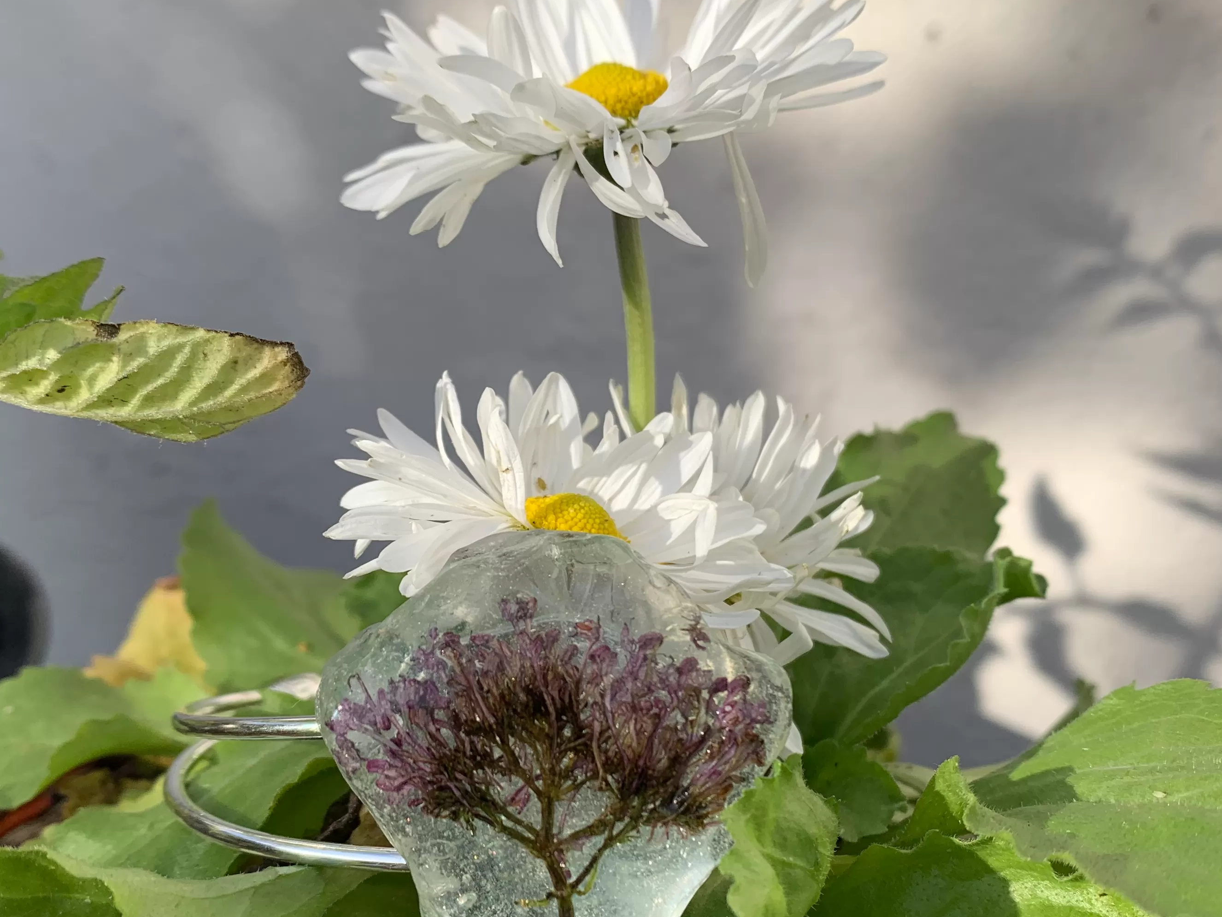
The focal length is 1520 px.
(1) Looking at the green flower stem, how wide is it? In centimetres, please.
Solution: ~0.3 cm
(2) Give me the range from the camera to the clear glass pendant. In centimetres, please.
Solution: ~14.8 cm
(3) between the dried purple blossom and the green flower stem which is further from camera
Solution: the green flower stem
